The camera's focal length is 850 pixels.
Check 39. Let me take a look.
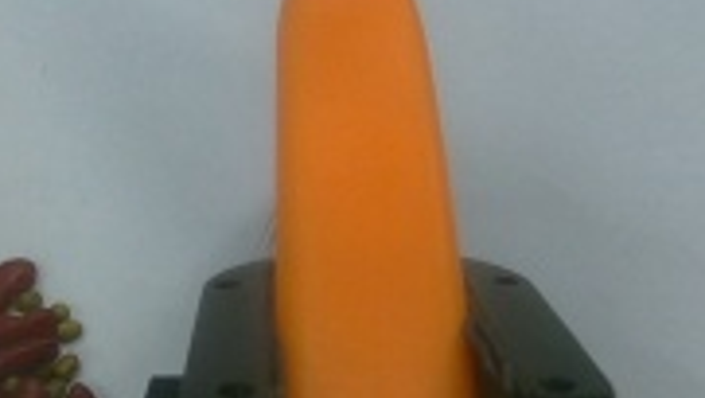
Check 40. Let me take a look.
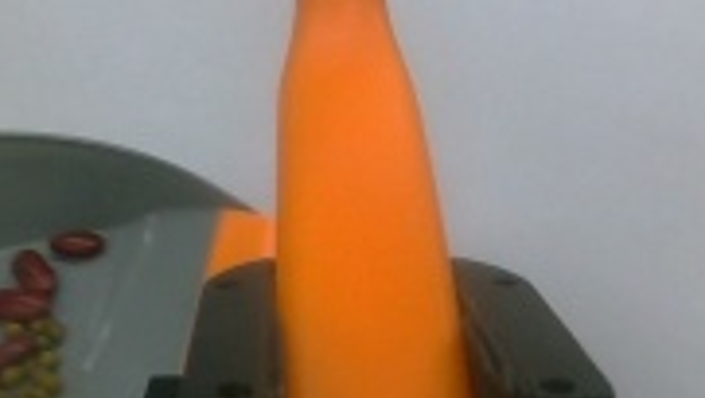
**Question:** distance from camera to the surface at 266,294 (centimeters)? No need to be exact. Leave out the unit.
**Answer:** 11

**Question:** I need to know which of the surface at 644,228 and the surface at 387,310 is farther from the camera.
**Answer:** surface at 644,228

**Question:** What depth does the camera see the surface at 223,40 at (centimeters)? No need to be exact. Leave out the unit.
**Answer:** 30

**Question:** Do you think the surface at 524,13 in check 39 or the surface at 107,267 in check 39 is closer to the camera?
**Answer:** surface at 107,267 in check 39

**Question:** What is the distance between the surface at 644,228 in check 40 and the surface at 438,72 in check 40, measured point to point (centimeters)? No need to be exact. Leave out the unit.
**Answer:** 9

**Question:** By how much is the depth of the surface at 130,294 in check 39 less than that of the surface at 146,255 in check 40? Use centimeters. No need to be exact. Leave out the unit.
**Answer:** 5

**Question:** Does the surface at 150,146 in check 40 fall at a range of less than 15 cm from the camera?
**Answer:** no

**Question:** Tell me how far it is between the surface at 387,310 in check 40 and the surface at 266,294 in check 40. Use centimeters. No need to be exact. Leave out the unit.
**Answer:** 2

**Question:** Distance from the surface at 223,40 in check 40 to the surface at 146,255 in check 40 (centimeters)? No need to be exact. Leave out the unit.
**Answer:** 10

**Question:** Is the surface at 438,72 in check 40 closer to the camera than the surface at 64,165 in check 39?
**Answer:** no

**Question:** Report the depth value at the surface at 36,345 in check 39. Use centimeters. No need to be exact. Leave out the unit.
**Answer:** 15

